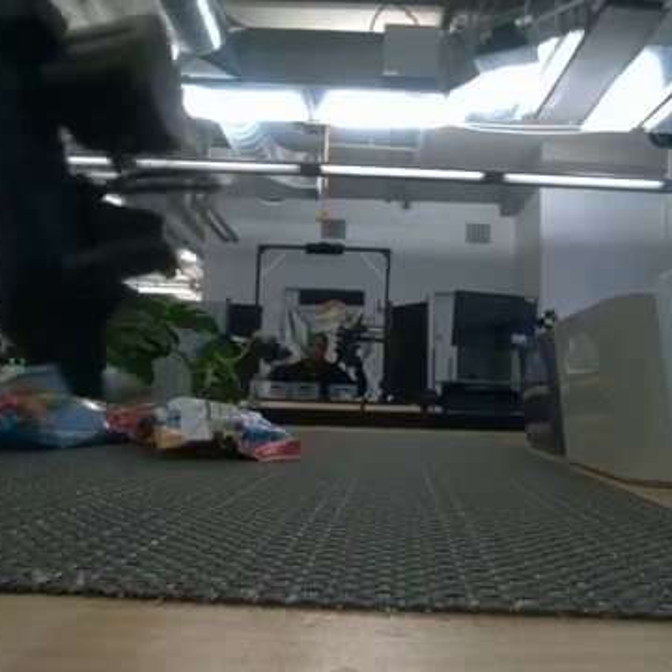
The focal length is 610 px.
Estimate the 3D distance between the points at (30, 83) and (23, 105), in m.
0.015
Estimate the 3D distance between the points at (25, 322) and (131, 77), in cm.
16.6
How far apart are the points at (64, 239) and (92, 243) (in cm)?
5.9
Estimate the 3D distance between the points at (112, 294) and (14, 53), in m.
0.160
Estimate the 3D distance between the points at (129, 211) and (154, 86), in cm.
10.1
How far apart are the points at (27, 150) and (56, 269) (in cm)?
7.9
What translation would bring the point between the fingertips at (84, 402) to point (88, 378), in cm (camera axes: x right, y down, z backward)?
0.8, -1.7, 1.3
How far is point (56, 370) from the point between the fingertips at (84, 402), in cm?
2.7
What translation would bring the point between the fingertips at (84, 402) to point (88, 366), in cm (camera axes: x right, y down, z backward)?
0.9, -2.4, 1.5
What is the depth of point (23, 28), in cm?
33.9
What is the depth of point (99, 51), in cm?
33.7
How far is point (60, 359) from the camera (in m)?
0.371
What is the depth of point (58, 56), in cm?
33.9
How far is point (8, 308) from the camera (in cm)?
38.0
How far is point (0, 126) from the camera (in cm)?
34.2
